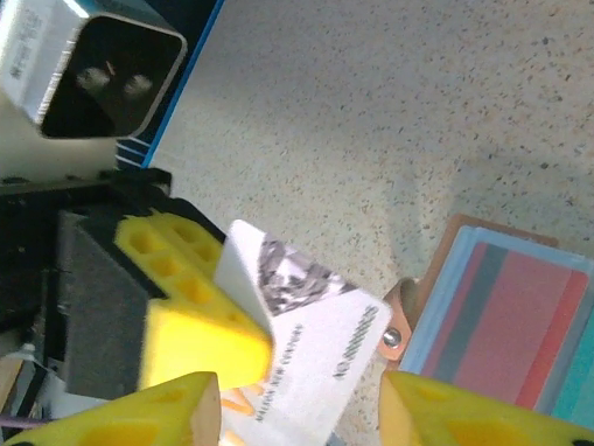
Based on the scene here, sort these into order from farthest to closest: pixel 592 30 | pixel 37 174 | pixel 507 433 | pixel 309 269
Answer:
pixel 592 30 → pixel 37 174 → pixel 309 269 → pixel 507 433

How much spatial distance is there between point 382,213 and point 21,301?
21.5 centimetres

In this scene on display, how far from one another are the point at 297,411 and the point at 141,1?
13.1 centimetres

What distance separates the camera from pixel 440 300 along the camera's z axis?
0.772 feet

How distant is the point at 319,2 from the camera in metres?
0.450

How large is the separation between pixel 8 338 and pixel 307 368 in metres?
0.107

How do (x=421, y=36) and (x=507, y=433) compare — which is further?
(x=421, y=36)

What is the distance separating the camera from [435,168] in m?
0.279

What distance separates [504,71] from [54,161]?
0.239 metres

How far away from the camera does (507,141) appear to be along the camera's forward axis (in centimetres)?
24.8

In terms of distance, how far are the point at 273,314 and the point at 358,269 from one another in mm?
189

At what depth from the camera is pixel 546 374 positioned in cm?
18.9

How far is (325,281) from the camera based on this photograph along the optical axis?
0.111m

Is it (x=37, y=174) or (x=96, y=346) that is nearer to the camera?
(x=96, y=346)

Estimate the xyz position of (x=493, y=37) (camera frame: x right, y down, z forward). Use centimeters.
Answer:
(11.9, -11.2, 27.6)

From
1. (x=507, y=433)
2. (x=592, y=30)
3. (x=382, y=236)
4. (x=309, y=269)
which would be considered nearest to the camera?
(x=507, y=433)

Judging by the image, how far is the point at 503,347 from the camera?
20.5cm

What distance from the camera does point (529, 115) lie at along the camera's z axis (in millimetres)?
243

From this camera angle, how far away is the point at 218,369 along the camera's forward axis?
0.396 ft

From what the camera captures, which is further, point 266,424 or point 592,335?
point 592,335

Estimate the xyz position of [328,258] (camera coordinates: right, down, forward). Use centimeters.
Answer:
(2.2, 2.5, 32.6)

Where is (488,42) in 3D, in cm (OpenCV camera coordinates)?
(11.7, -11.0, 27.8)

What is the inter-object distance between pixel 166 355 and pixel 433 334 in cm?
15.3
